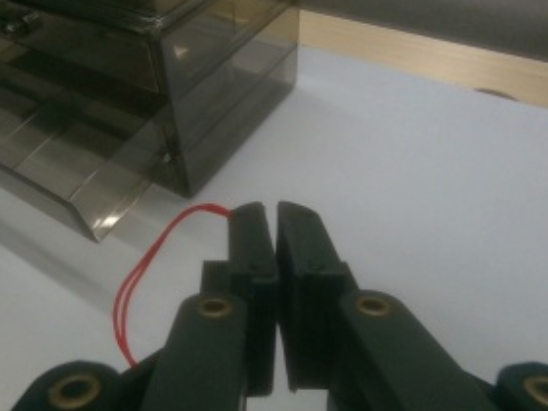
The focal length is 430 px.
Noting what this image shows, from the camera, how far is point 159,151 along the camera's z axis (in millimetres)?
218

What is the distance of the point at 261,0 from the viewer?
235mm

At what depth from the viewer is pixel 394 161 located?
0.280m

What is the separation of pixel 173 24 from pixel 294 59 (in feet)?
0.456

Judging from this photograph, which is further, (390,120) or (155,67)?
(390,120)

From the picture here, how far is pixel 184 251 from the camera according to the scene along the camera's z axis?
0.766ft

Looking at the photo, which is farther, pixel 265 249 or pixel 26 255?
pixel 26 255

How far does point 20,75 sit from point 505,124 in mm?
322

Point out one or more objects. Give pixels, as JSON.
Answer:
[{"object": "thin red band", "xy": [145, 263]}]

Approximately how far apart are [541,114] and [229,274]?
311mm

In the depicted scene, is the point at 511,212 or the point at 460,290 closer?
the point at 460,290

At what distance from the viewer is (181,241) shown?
0.238 meters

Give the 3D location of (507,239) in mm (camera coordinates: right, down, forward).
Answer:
(126, 19, 244)

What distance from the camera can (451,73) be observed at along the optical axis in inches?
14.88

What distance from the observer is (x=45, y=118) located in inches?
10.95

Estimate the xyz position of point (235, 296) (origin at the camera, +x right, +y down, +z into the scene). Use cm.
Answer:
(-0.7, 1.6, 7.3)

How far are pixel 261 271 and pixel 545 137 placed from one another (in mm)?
287

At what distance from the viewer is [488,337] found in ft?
0.681
